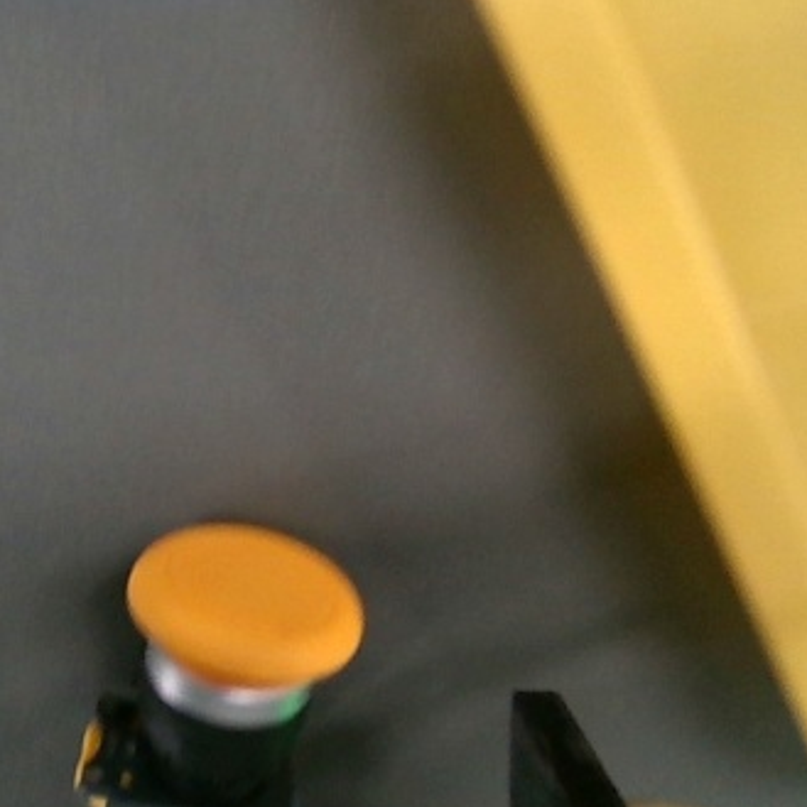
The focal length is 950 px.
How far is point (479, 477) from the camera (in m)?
0.173
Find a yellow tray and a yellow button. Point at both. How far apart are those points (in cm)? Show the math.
Yellow tray: pixel (768, 13), depth ≈ 15.2 cm
Yellow button: pixel (246, 607), depth ≈ 15.2 cm
Offset in the image plane ≈ 12.8 cm
Depth offset = 15.2 - 15.2 = 0.0 cm
Straight-line distance = √(offset in the image plane² + depth offset²) = √(12.8² + 0.0²) = 12.8 cm
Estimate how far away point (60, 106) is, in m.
0.149
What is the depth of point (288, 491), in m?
0.171
